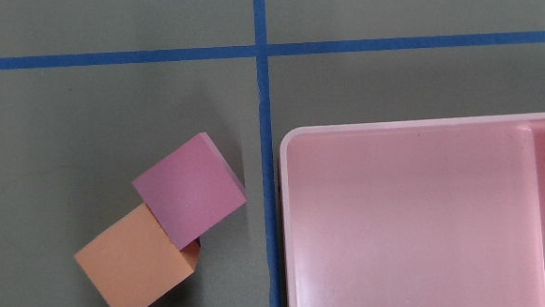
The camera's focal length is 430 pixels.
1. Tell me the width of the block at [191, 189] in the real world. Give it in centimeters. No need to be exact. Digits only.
6
